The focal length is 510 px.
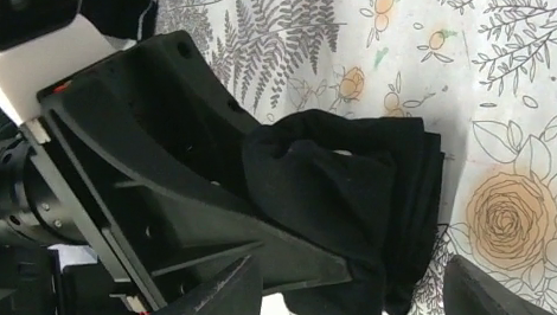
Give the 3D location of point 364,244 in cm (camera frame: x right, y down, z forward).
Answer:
(3.3, 3.3, 19.2)

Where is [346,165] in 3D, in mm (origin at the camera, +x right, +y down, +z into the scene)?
(25, 3, 185)

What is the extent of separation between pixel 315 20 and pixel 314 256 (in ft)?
0.532

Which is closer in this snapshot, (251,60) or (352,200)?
(352,200)

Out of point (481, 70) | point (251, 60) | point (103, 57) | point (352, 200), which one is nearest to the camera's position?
point (352, 200)

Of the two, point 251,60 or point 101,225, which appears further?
point 251,60

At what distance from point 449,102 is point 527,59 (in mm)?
39

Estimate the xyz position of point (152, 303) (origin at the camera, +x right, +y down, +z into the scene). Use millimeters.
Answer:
(-51, 61, 216)

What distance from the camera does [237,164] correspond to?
0.771 feet

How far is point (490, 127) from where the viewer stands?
0.665 feet

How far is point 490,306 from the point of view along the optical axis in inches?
3.75

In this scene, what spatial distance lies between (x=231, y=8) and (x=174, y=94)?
17.3 centimetres

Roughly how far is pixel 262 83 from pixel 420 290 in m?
0.180

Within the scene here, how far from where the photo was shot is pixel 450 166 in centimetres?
21.7

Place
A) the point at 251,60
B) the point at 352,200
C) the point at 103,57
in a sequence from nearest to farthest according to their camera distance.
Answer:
1. the point at 352,200
2. the point at 103,57
3. the point at 251,60

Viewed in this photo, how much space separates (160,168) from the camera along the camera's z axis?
195 millimetres

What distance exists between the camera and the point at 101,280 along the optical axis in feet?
1.469

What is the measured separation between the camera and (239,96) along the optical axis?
0.371 meters

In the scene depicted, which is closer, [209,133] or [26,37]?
[26,37]

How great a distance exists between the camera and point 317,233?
0.188 metres

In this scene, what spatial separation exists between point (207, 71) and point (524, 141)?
0.139m

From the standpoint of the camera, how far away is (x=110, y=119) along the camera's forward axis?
0.637 feet

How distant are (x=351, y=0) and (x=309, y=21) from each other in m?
0.036
